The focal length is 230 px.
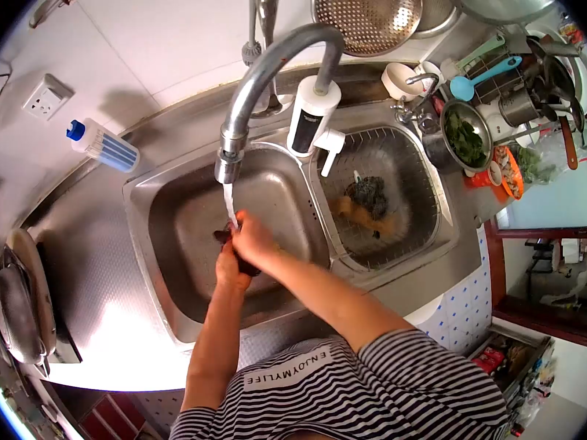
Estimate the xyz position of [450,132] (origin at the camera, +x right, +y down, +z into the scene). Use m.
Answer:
(0.366, -0.211, 0.406)

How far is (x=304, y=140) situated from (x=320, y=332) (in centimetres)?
38.9

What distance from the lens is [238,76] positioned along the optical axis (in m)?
0.394

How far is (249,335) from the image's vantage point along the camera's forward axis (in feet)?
1.364

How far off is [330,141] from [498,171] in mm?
523

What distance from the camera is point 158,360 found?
381mm

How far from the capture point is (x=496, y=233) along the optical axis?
1.467 m

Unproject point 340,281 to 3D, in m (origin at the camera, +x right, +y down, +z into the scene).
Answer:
(0.074, 0.097, 0.341)

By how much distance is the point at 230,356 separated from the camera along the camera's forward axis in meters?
0.308

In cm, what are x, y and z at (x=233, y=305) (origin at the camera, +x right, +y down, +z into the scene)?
(-10.6, 15.1, 36.8)

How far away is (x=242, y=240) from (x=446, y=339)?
1.758m

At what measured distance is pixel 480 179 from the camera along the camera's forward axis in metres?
0.486

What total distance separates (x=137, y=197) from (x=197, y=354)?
1.140 feet

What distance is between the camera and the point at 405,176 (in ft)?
1.883

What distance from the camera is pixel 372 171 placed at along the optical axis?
60.1cm

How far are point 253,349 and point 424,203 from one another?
21.78 inches

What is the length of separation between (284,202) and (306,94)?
375 millimetres

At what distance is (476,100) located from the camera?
368 mm
